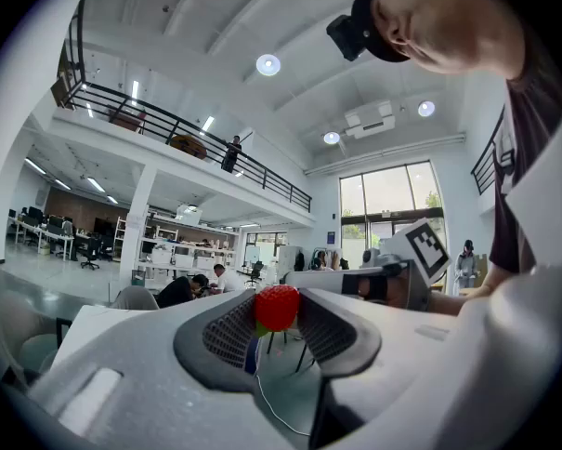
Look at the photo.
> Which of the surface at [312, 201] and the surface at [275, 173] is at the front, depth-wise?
surface at [275, 173]
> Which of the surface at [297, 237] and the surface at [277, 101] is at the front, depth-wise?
surface at [277, 101]
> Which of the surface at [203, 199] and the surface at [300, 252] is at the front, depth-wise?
surface at [203, 199]
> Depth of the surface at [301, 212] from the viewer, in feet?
15.6
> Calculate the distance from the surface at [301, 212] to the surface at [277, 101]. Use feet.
12.6
